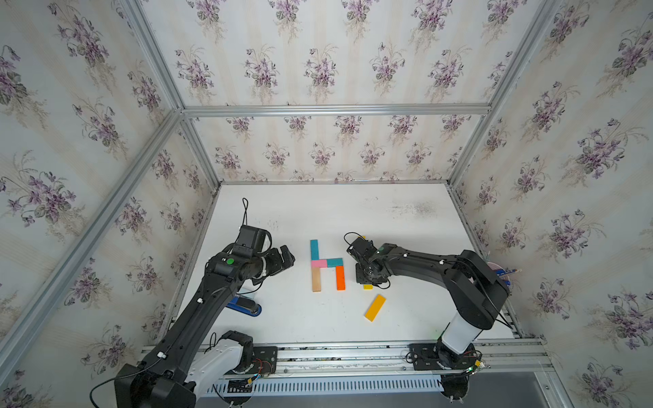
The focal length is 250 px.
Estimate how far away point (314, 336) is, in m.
0.79
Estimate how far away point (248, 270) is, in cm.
55.2
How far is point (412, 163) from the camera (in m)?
1.21
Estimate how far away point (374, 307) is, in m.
0.85
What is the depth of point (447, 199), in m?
1.18
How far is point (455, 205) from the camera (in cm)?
116.5
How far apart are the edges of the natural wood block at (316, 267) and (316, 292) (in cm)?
9.1
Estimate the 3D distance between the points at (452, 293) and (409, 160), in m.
0.83
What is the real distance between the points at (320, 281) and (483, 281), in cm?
54.8
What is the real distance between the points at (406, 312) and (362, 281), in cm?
19.8
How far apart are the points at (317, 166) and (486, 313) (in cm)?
91.0
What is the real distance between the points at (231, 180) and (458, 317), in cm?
111.1
